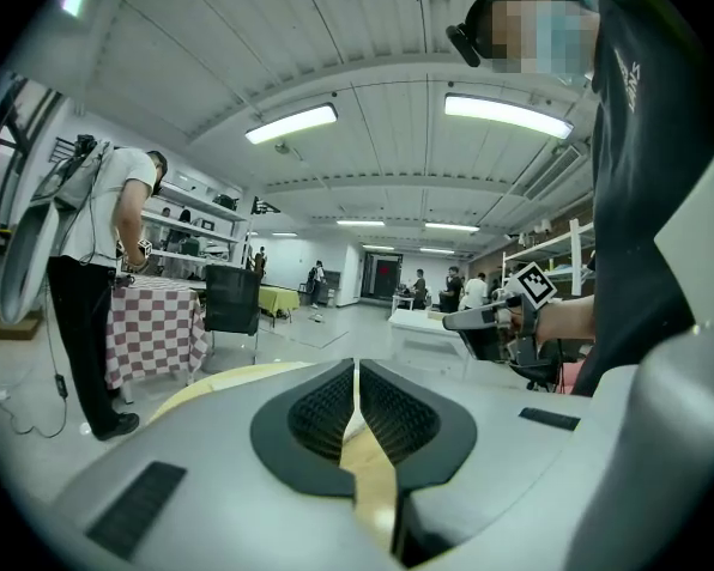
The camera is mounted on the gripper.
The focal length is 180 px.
how far between the surface at x=507, y=332 and the surface at x=356, y=352
Answer:
About 2.59 meters.
Tell which is farther away: the surface at x=298, y=241 or the surface at x=416, y=316.
Answer:
The surface at x=298, y=241.
Depth comparison between the surface at x=507, y=332 and the surface at x=417, y=260: which is farther?
Answer:
The surface at x=417, y=260.
Range to the surface at x=356, y=352?
Answer:
About 2.64 meters.
Does the surface at x=316, y=235 appear closer to the camera than the surface at x=382, y=204 in this picture?
Answer:
No.
